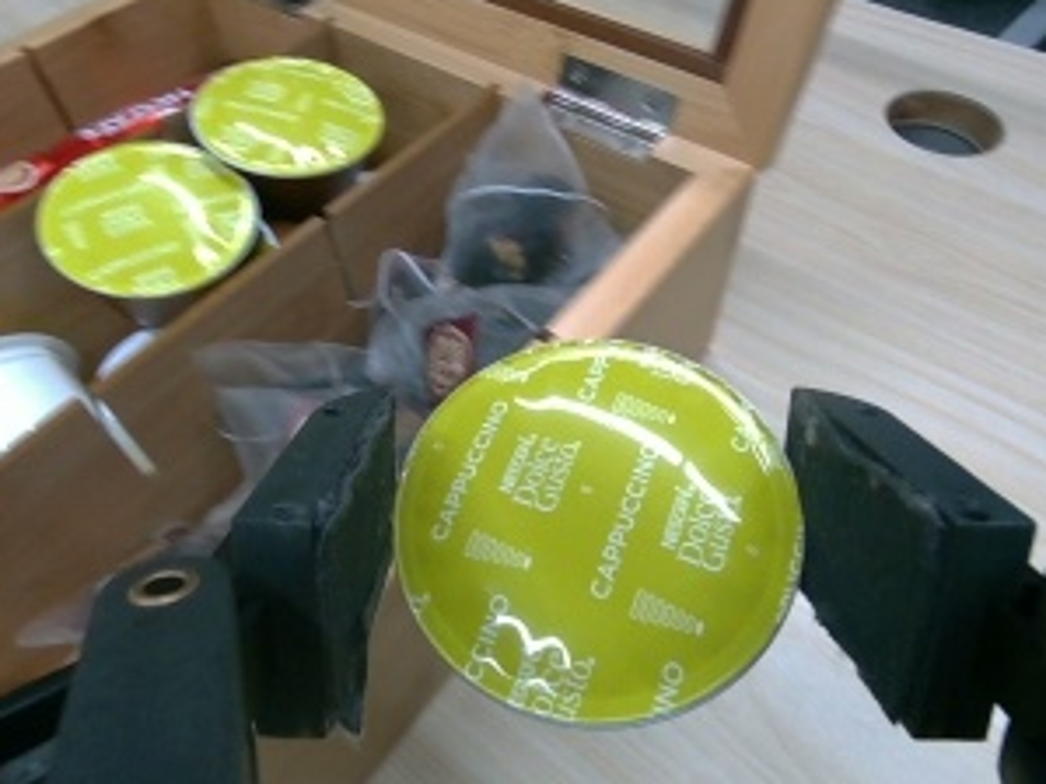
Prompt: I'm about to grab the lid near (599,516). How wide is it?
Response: 46 millimeters

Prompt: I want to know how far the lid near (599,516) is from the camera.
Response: 86 millimeters

